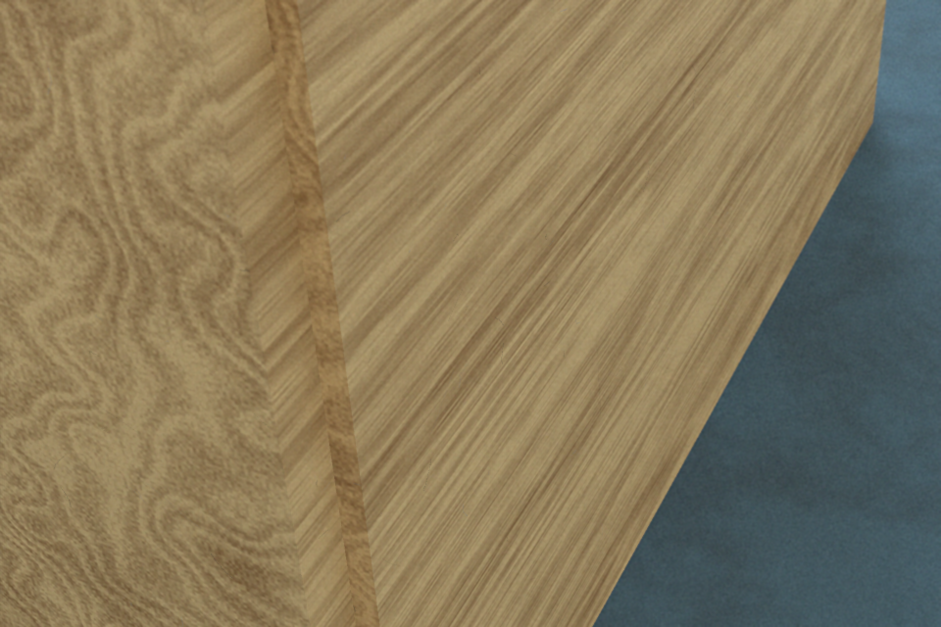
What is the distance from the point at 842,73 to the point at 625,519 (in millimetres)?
137

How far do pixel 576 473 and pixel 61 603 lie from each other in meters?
0.083

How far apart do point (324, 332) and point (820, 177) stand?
0.225 meters

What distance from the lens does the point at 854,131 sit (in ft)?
1.261

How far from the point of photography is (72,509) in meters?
0.184

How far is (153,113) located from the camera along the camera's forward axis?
0.140 metres

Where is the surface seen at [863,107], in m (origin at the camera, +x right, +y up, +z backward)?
(0.099, 0.052, -0.388)

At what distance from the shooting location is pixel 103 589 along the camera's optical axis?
0.191 meters

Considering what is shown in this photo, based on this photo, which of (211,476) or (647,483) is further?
(647,483)

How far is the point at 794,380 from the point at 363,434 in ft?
0.561

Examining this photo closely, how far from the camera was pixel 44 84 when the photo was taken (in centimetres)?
14.5

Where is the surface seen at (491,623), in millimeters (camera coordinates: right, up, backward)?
(3, -44, -220)

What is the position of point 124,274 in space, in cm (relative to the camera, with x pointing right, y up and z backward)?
(-3.5, 0.4, -15.5)

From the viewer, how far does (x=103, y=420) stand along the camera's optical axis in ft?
0.561

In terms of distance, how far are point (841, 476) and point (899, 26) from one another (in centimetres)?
19.9

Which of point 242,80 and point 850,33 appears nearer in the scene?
point 242,80

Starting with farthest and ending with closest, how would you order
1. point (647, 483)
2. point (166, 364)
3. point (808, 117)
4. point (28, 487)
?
point (808, 117) > point (647, 483) > point (28, 487) > point (166, 364)

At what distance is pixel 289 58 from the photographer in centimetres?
14.1

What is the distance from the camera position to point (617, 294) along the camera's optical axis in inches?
9.42

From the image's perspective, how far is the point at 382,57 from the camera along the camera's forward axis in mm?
153

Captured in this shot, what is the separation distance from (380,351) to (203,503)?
26 mm

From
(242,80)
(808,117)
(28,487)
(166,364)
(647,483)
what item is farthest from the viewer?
(808,117)
